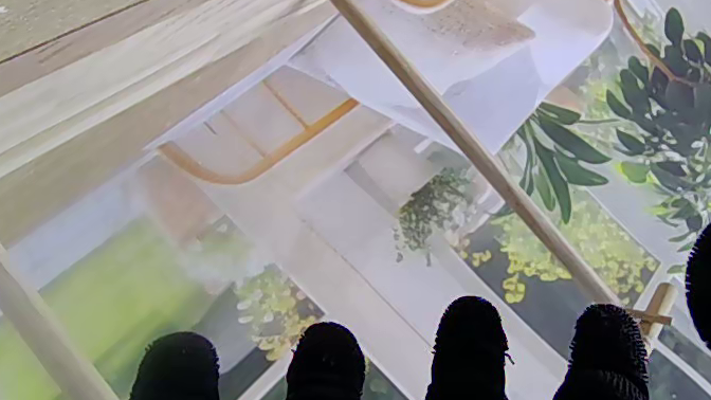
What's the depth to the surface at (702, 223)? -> roughly 24.9 in
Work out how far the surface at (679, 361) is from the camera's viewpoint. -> roughly 23.0 in
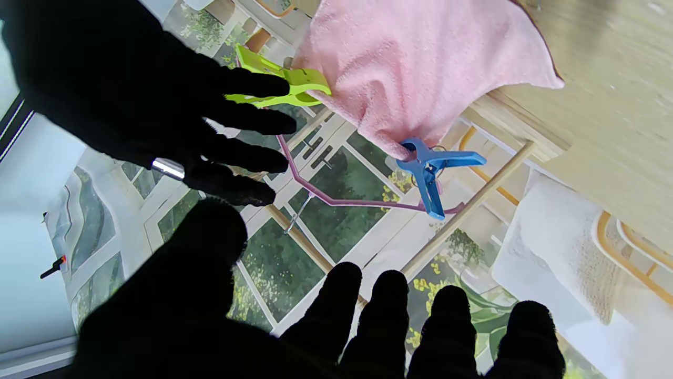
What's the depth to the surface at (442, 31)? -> roughly 12.7 in
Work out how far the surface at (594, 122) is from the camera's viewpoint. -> roughly 10.8 in
